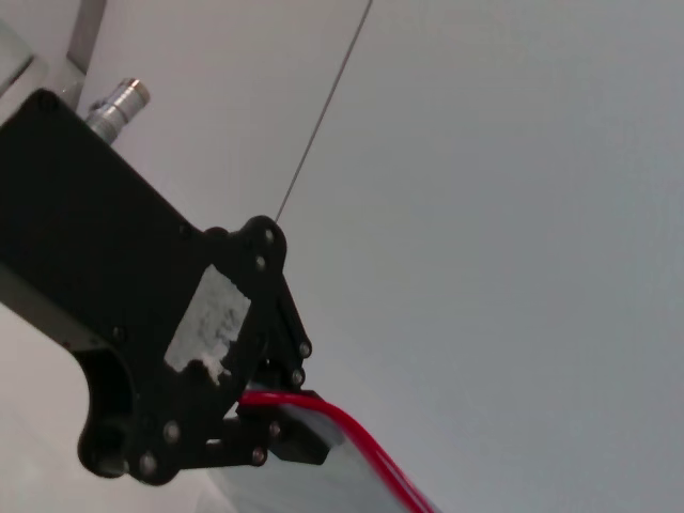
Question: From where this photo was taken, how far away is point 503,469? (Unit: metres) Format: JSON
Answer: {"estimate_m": 0.475}

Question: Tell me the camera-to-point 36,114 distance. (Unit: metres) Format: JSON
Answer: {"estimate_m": 0.155}

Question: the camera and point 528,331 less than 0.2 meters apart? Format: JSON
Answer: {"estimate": false}

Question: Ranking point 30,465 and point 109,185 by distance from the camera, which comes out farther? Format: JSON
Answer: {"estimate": "point 30,465"}

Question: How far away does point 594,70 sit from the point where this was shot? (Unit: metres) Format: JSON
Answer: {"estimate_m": 0.439}

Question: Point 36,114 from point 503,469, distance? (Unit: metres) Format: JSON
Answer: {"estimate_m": 0.415}

